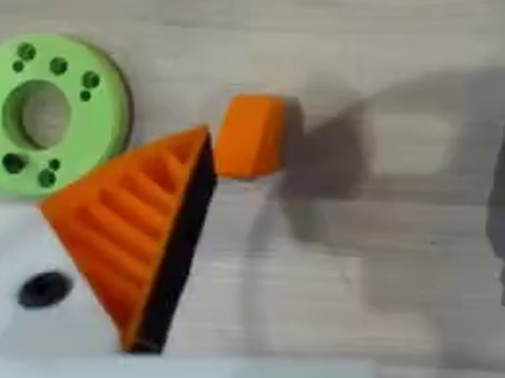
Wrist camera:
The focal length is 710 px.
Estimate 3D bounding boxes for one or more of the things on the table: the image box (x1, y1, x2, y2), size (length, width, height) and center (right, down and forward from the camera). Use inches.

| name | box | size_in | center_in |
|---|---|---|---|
| orange cube | [214, 94, 287, 179] | [1.5, 1.0, 3.4] | [0.1, -1.1, 14.0] |

